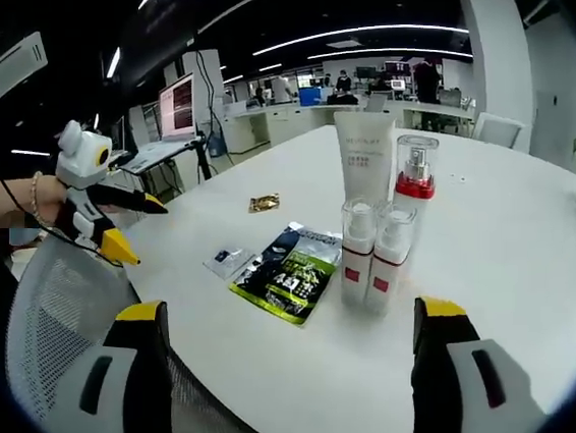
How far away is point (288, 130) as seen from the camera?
281.4cm

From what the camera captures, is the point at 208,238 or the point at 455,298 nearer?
the point at 455,298

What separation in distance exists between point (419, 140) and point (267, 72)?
6.186m

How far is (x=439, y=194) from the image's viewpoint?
0.370 metres

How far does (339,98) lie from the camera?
239.9cm

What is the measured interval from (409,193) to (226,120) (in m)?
3.862

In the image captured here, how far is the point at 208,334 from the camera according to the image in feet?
0.695

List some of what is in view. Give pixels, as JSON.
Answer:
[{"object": "mesh office chair", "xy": [63, 320]}]

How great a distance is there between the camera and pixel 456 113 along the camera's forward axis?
162.3 centimetres

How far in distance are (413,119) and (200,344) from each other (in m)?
2.830

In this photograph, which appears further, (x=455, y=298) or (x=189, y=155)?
(x=189, y=155)

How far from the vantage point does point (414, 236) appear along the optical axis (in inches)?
7.21

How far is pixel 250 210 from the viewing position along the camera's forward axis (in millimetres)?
447

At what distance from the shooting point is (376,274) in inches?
6.88

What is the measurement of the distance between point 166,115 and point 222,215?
0.638 meters

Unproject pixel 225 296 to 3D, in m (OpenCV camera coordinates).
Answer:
(-0.082, 0.106, 0.260)

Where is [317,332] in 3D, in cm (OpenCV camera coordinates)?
(3.0, 12.1, 20.0)

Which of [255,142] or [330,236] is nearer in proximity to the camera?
[330,236]
